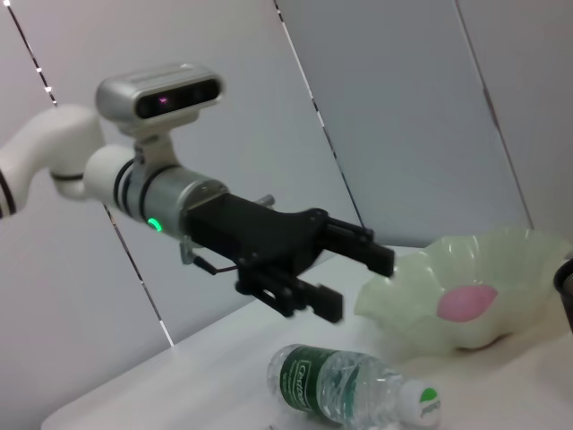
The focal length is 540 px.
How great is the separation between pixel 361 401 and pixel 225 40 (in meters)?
0.684

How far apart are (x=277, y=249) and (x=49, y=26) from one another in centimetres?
65.3

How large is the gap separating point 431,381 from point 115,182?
334 mm

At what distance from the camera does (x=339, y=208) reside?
3.329 feet

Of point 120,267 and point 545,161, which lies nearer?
point 545,161

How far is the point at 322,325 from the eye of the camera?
720 millimetres

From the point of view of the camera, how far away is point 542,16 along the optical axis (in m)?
0.529

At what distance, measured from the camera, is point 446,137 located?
28.42 inches

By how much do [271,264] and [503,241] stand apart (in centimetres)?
35.8

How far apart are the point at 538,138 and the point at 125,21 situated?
639mm

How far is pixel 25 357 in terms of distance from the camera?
0.820 m

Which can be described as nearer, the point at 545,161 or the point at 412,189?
the point at 545,161

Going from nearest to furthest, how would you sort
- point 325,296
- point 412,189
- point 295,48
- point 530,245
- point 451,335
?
point 325,296 → point 451,335 → point 530,245 → point 412,189 → point 295,48

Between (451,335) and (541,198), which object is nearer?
(451,335)

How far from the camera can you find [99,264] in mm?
860

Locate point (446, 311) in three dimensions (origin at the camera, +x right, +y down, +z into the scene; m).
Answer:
(0.146, 0.090, 0.515)

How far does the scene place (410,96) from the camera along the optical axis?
0.750 m

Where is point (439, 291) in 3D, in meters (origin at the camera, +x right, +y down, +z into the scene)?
(0.173, 0.089, 0.641)

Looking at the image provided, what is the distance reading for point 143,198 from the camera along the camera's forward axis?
44.4 cm

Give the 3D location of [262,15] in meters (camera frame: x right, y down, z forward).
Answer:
(-0.052, -0.350, 0.952)

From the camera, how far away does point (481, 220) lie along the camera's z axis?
73.4 centimetres

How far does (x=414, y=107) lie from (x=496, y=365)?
1.270 feet

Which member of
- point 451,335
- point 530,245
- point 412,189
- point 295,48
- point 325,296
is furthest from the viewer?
point 295,48
